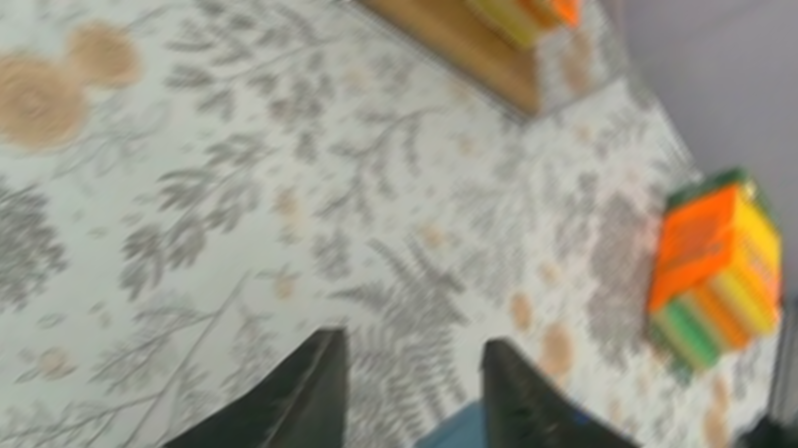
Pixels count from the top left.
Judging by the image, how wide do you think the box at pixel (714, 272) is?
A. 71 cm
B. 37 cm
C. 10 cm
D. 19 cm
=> C
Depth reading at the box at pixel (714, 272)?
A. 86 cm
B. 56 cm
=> B
